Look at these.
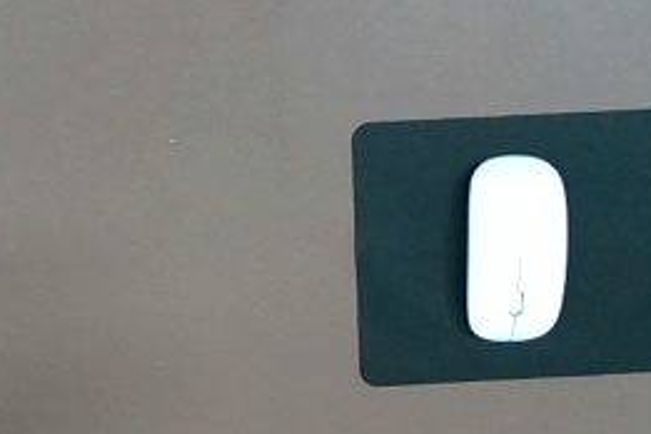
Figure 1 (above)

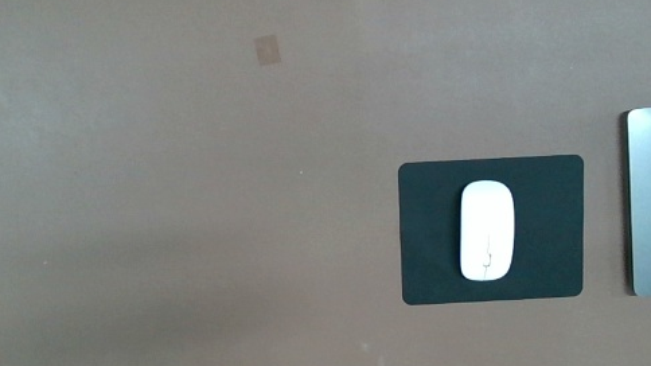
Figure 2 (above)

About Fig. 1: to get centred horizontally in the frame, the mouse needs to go left.
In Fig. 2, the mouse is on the right.
